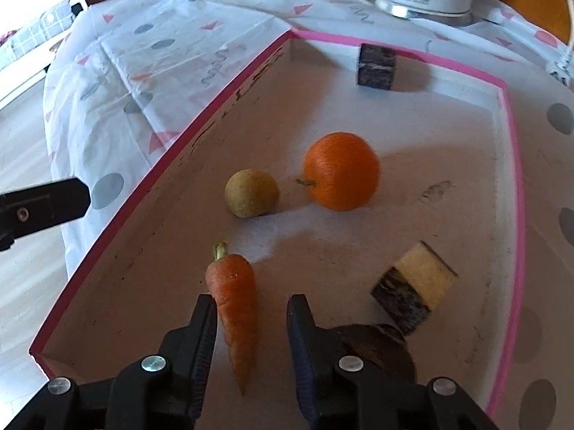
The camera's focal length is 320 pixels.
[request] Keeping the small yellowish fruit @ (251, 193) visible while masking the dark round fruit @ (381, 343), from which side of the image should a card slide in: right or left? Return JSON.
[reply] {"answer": "right"}
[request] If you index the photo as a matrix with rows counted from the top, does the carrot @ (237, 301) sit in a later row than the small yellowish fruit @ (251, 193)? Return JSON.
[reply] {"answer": "yes"}
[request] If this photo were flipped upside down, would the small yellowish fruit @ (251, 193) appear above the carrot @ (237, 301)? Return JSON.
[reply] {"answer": "no"}
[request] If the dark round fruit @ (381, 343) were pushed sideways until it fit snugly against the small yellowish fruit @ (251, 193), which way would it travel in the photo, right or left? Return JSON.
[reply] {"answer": "left"}
